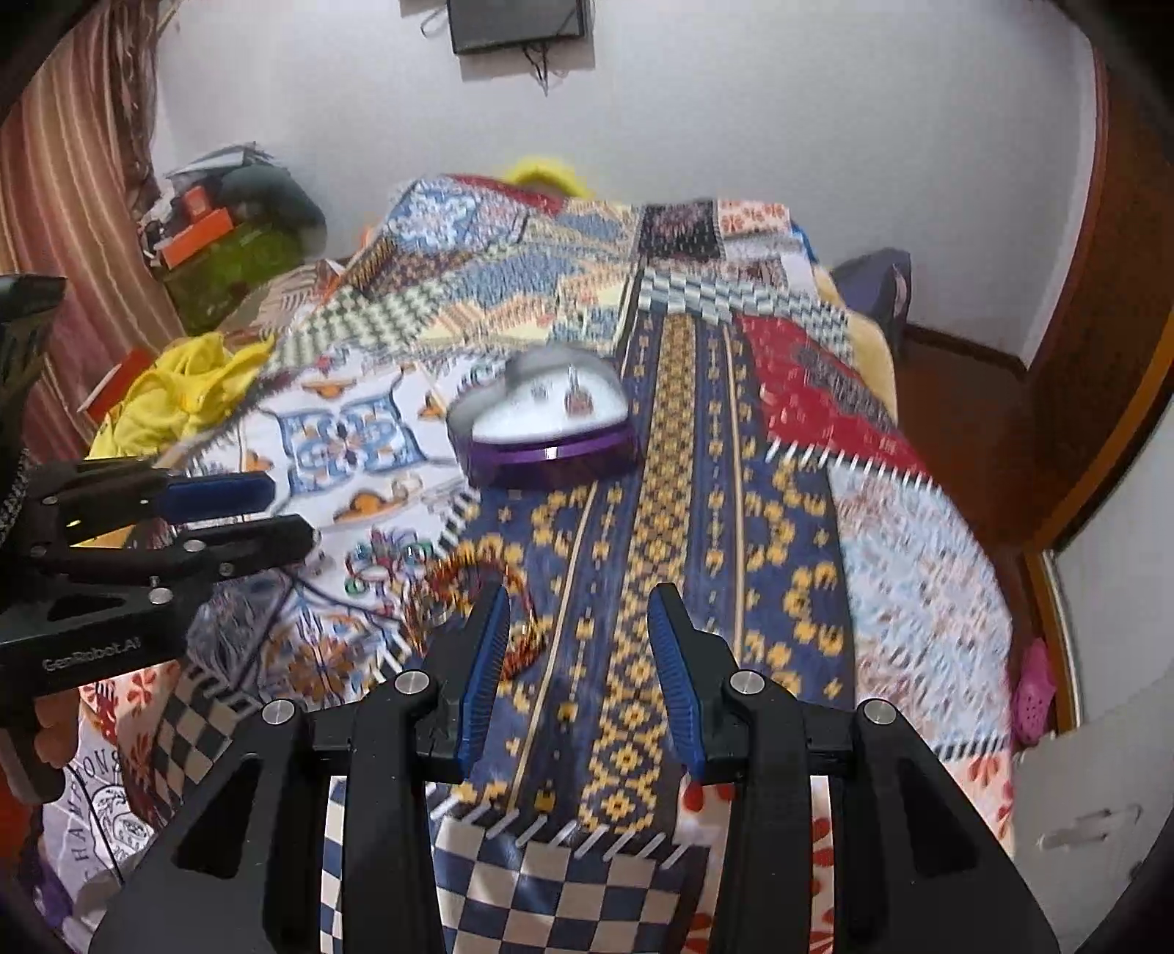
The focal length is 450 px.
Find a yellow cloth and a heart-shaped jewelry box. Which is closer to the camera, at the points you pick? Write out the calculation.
Yellow cloth: pixel (197, 382), depth ≈ 51.3 cm
Heart-shaped jewelry box: pixel (540, 445), depth ≈ 21.6 cm
Comparison: 21.6 < 51.3
Answer: heart-shaped jewelry box
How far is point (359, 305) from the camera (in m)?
0.511
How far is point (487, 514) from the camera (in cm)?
22.6
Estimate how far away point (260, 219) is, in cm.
116.5
